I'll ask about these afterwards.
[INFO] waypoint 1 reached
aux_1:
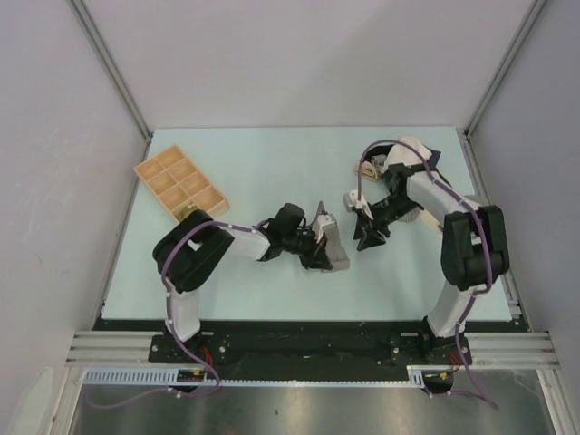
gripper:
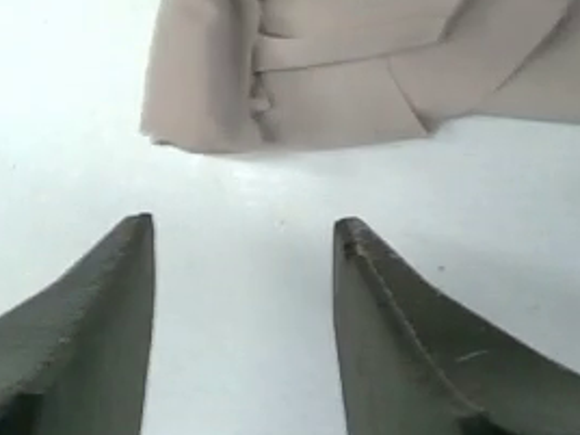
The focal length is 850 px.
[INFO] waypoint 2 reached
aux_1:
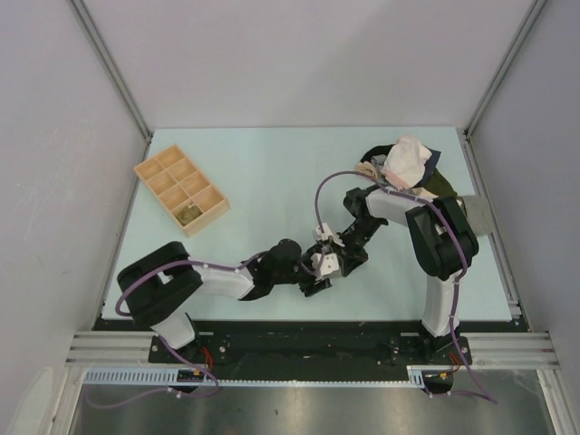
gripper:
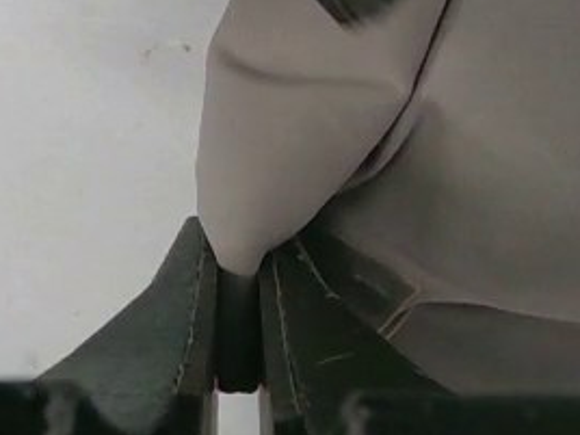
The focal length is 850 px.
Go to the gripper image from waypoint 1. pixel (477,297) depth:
225 mm
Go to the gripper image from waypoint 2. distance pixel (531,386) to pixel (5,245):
109 mm
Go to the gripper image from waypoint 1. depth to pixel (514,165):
221 mm
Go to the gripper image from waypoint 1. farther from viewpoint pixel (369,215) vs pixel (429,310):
pixel (369,215)
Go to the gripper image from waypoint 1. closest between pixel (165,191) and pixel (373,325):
pixel (373,325)
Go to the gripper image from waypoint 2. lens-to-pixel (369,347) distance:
92 mm
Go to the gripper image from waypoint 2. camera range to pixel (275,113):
146 mm
